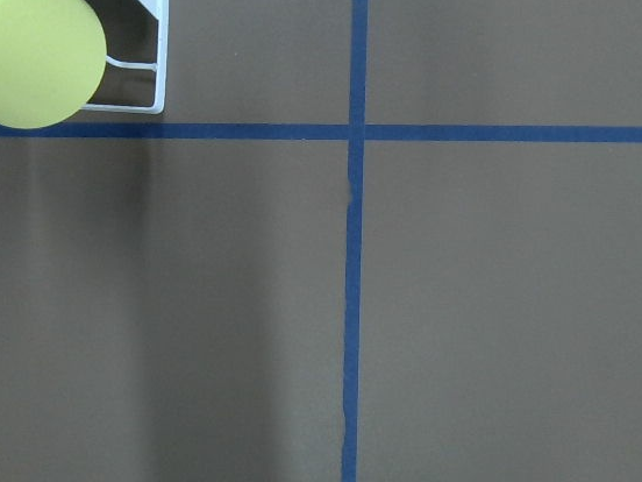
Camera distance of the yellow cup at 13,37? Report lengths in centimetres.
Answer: I'd say 20.1 cm.
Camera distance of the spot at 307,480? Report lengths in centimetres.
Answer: I'd say 35.7 cm.
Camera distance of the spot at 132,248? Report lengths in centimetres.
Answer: I'd say 34.8 cm.
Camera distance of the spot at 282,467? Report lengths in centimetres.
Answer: I'd say 35.6 cm.
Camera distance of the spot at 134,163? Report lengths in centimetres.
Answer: I'd say 34.3 cm.
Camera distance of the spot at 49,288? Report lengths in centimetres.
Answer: I'd say 35.2 cm.
